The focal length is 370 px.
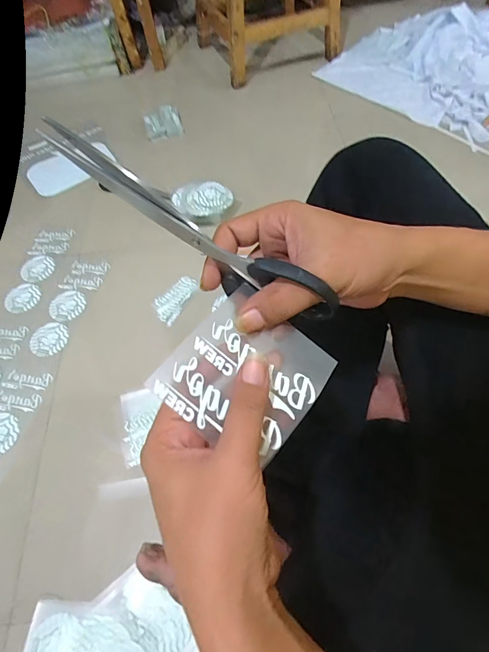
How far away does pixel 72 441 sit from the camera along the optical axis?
0.56 meters

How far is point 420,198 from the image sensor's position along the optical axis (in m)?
0.42

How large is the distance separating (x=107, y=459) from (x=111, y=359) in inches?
6.58

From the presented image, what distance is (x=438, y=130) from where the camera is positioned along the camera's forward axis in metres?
0.85

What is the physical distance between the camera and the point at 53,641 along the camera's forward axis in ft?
1.45

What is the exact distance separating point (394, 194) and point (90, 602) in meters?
0.60

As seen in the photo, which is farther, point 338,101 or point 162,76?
point 162,76

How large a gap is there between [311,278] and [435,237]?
108 millimetres

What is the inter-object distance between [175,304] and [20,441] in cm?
32.0

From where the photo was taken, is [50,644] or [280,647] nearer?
[280,647]

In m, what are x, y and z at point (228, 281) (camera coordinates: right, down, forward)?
(-0.012, -0.032, 0.270)

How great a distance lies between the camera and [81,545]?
0.49 m

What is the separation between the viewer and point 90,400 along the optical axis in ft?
1.95

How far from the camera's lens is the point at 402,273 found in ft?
0.88

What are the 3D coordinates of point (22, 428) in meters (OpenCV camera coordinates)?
(-0.342, 0.158, 0.579)

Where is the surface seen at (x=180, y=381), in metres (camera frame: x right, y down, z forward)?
(-0.040, 0.035, 0.237)

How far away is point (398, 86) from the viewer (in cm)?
95.8

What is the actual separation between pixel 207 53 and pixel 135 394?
3.451 feet

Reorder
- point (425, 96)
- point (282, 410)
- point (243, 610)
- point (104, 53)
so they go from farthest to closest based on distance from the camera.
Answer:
1. point (104, 53)
2. point (425, 96)
3. point (282, 410)
4. point (243, 610)

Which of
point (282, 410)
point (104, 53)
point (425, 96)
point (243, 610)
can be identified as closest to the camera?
point (243, 610)

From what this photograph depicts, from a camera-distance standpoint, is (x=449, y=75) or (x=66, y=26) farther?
(x=66, y=26)

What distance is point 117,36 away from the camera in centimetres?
101.9

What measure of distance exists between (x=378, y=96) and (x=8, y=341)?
1.01m
